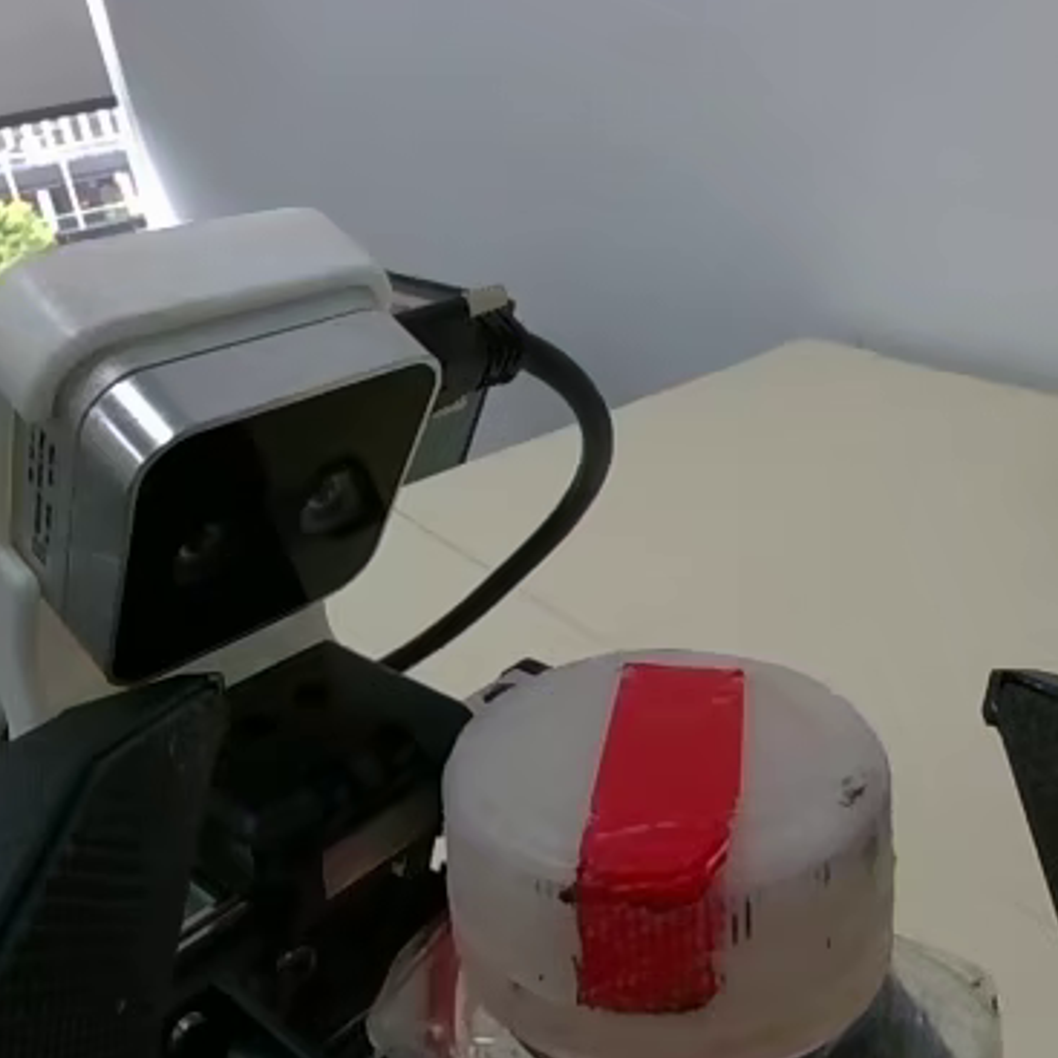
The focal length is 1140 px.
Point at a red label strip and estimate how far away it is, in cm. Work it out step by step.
Location: (632, 947)
Edge pixels: (587, 831), (727, 846)
Size in pixels = √((727 − 587)² + (846 − 831)²) = 141 px
Physical size ≈ 1.1 cm
Distance = focal length × physical size ÷ size in pixels = 1140 × 1.1 ÷ 141 = 8.9 cm
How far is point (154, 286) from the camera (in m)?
0.12
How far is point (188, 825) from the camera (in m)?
0.09
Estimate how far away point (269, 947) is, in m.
0.14
